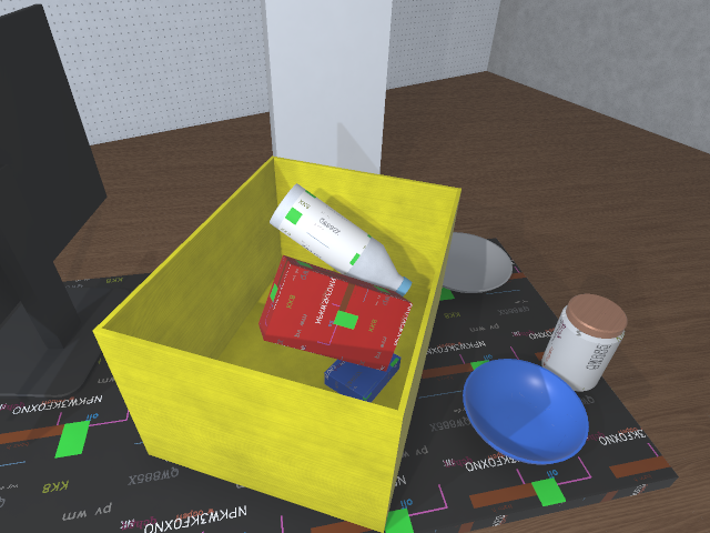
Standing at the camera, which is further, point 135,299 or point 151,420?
point 151,420

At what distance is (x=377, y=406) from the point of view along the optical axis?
1.275 ft

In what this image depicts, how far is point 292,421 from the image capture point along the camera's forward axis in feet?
1.428

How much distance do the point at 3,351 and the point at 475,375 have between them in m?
0.682

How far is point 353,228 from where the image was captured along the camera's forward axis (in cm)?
65.0

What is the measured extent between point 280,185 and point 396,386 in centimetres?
36.7

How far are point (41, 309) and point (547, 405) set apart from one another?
70.7cm

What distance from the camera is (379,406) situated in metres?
0.389

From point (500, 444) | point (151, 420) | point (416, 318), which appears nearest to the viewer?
point (151, 420)

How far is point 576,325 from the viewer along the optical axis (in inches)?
24.39

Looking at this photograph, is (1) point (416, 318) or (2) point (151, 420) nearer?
(2) point (151, 420)

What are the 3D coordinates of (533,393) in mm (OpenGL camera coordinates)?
(250, -178, -659)

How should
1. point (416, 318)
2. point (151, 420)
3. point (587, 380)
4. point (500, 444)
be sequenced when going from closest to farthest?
point (151, 420) < point (500, 444) < point (587, 380) < point (416, 318)

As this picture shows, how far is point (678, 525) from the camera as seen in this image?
3.737 ft

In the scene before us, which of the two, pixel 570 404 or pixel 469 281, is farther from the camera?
pixel 469 281

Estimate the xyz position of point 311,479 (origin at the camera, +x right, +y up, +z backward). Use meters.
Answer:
(-0.046, -0.223, -0.493)

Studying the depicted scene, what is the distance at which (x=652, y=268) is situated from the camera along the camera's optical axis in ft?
6.367

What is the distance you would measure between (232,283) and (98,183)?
34.2 centimetres

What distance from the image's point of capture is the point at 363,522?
1.698 ft

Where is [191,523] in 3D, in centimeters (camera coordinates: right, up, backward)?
(-18.1, -28.4, -52.0)

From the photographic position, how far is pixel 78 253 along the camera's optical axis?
1.887 metres

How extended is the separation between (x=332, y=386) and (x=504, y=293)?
1.210 feet

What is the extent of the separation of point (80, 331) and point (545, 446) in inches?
27.13
